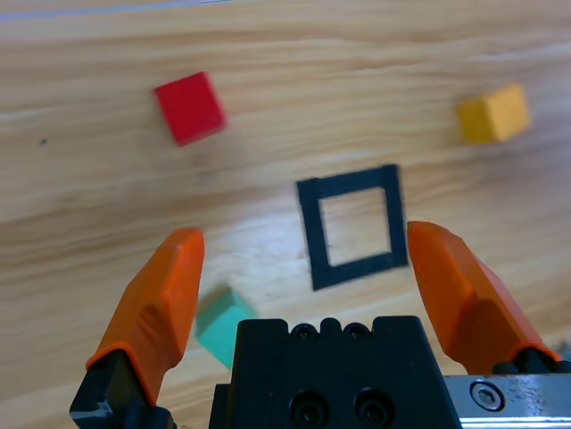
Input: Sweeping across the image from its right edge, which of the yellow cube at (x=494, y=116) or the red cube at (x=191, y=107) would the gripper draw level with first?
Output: the yellow cube
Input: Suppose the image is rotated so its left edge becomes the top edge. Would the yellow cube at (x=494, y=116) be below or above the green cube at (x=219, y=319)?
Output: below
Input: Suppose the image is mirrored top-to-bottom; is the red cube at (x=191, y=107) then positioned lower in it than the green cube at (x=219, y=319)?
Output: yes
